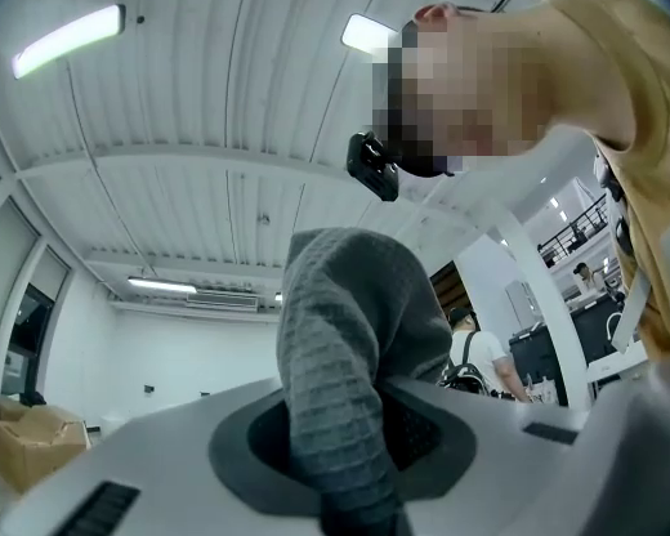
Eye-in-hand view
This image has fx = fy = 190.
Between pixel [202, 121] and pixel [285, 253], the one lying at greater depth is pixel [285, 253].
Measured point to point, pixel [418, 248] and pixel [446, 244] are 0.42 m apart.
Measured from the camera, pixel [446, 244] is 2.49 m away.
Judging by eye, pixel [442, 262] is 2.68 m from the camera.
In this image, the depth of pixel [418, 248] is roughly 2.78 m.
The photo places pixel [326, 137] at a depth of 1.41 m.
